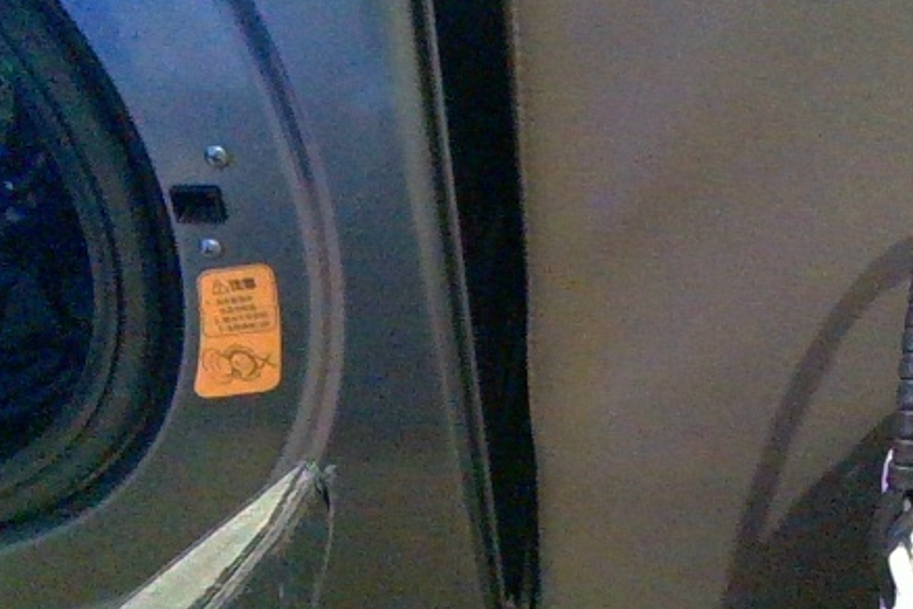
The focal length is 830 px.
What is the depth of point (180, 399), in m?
0.355
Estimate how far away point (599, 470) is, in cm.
39.0
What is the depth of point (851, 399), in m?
0.361
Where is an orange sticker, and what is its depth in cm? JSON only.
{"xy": [238, 297], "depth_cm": 32.6}
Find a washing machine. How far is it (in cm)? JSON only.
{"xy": [188, 276], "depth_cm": 32.4}
